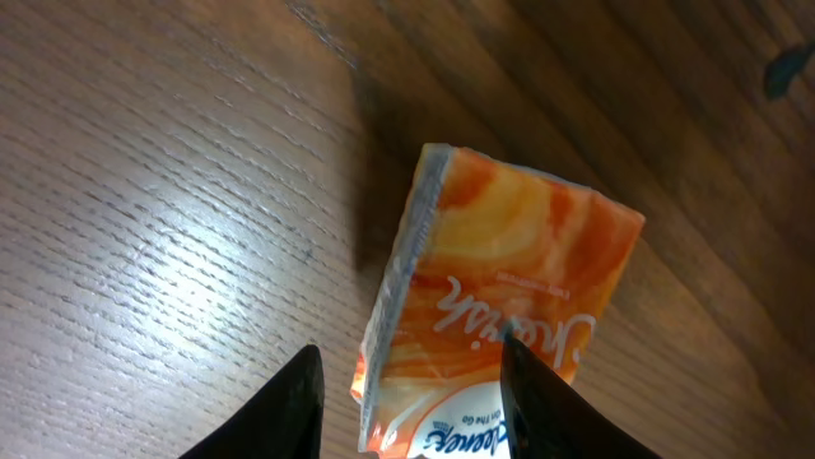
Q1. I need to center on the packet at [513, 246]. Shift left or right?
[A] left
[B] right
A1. B

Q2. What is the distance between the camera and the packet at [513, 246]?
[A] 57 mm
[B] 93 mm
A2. B

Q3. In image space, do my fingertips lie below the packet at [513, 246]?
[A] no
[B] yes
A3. B

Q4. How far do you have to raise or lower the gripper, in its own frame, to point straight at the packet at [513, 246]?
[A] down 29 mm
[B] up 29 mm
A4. B

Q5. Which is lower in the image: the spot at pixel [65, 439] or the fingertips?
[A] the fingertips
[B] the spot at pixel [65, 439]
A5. B

